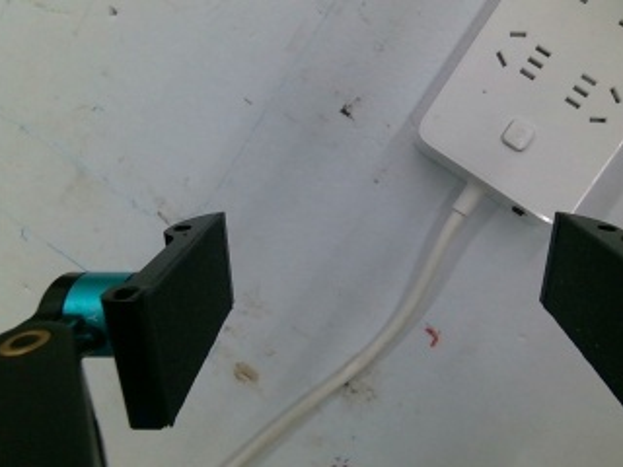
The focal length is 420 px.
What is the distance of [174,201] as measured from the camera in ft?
0.858

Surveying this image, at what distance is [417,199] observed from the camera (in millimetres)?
232

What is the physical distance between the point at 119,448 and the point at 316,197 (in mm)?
202

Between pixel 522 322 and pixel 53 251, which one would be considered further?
pixel 53 251

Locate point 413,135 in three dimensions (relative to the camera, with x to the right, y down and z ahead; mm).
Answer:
(57, -55, 231)

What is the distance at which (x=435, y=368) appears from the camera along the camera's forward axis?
23.4cm

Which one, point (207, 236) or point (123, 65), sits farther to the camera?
point (123, 65)

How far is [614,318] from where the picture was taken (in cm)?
7.9

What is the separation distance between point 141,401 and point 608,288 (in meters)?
0.093

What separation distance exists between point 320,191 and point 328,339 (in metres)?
0.086

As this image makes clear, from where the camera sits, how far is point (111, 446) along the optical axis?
0.911 ft

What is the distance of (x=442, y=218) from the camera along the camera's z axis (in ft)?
0.753

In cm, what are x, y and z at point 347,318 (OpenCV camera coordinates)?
(2.1, 4.9, 24.3)

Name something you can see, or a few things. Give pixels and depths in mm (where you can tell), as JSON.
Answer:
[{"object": "cable", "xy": [396, 322]}, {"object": "strip", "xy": [561, 98], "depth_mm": 189}]

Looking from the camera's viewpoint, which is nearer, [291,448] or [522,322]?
[522,322]

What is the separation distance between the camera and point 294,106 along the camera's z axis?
0.244m

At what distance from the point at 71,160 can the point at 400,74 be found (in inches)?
8.12

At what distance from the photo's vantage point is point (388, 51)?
9.15 inches
